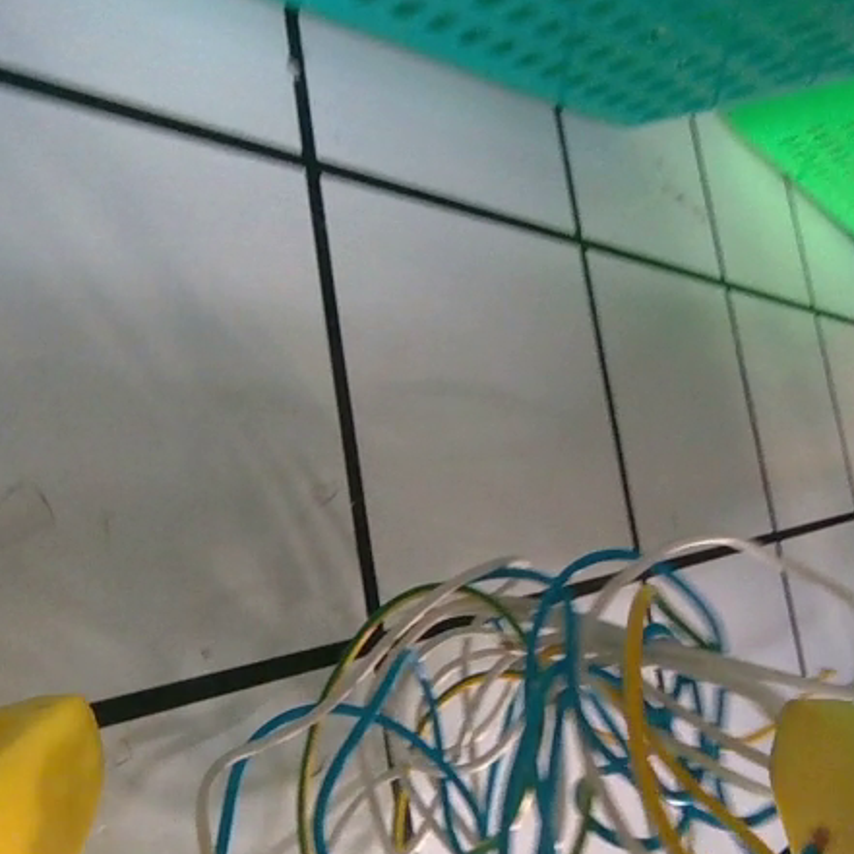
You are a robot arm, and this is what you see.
**To centre the teal basket near (612, 55), which direction would be productive to pan, left or right?**
Right

**Poking the teal basket near (612, 55) so it moves away from the image's vertical centre line: right or left side?**
Left

